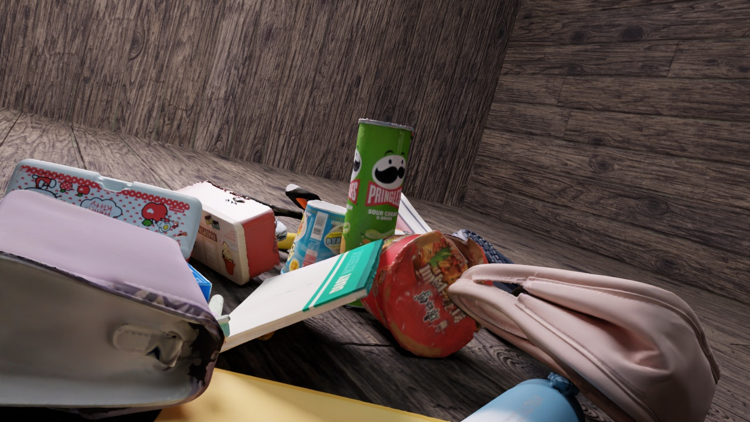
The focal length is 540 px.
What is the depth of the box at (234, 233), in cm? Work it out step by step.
Edge pixels: (229, 190), (229, 279)
Actual size parallel to the image plane ≈ 11.6 cm
Apparent size = 279 - 190 = 89 px
Distance = focal length × actual size / apparent size = 540 × 11.6 / 89 = 70.4 cm
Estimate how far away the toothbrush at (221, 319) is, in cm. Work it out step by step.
Edge pixels: (213, 295), (229, 335)
Actual size parallel to the image plane ≈ 3.8 cm
Apparent size = √((229 - 213)² + (335 - 295)²) = 43 px
Distance = focal length × actual size / apparent size = 540 × 3.8 / 43 = 47.7 cm
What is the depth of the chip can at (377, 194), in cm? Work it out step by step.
Edge pixels: (373, 119), (353, 249)
Actual size parallel to the image plane ≈ 16.9 cm
Apparent size = √((373 - 353)² + (249 - 119)²) = 132 px
Distance = focal length × actual size / apparent size = 540 × 16.9 / 132 = 69.1 cm
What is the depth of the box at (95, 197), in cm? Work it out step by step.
Edge pixels: (16, 165), (197, 232)
Actual size parallel to the image plane ≈ 22.5 cm
Apparent size = √((197 - 16)² + (232 - 165)²) = 193 px
Distance = focal length × actual size / apparent size = 540 × 22.5 / 193 = 63.0 cm
